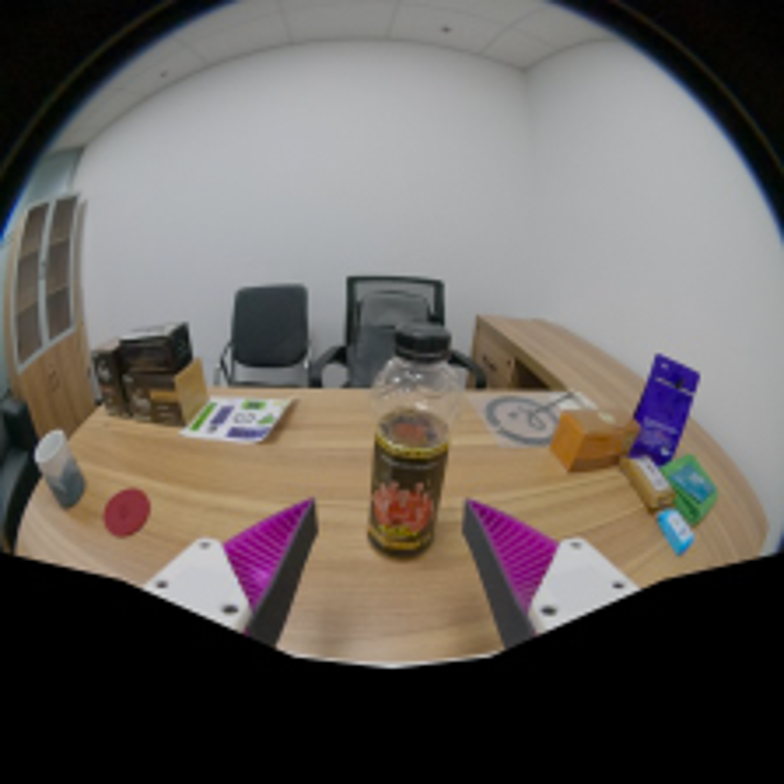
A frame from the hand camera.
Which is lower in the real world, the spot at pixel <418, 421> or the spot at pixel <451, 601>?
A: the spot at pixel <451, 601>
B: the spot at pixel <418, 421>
A
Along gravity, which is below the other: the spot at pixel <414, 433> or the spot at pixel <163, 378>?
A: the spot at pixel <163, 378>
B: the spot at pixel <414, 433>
A
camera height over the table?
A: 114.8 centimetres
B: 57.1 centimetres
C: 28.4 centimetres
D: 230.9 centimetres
C
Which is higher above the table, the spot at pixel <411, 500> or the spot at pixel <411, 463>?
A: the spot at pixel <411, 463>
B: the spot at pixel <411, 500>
A
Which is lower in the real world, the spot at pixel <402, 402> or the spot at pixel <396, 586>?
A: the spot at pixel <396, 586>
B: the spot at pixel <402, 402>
A
